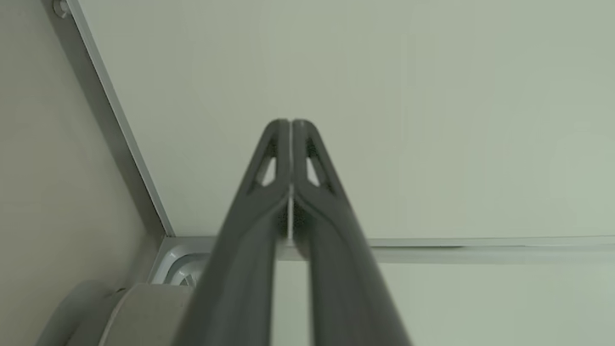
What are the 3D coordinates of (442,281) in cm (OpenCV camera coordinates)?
(30.2, 23.9, 100.0)

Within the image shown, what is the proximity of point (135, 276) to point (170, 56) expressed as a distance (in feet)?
1.790

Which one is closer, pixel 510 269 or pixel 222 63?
pixel 222 63

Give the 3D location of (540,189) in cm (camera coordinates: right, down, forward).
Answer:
(41.3, 2.6, 77.3)

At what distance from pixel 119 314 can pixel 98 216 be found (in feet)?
0.723

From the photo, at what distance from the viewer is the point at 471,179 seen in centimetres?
77.7

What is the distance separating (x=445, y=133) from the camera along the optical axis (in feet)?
2.342

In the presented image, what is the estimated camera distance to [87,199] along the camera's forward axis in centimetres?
78.1

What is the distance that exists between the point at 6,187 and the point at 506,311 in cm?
105.6

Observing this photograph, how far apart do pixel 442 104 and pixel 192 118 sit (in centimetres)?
43.1

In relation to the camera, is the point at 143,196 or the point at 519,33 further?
the point at 143,196

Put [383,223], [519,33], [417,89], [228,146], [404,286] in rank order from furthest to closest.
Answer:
[404,286], [383,223], [228,146], [417,89], [519,33]

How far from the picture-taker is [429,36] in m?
0.600

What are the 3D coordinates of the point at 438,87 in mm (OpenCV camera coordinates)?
(207, -136, 655)

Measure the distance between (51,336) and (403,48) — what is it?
0.732 m

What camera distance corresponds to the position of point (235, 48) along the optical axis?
642 mm

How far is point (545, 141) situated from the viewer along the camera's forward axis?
27.59 inches

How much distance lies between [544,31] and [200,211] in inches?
27.92

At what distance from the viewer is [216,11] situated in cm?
60.2

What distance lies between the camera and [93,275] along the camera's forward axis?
0.808 m

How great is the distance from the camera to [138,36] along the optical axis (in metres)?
0.639

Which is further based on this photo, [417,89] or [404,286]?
[404,286]

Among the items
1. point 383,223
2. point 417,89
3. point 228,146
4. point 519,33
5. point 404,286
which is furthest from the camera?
point 404,286
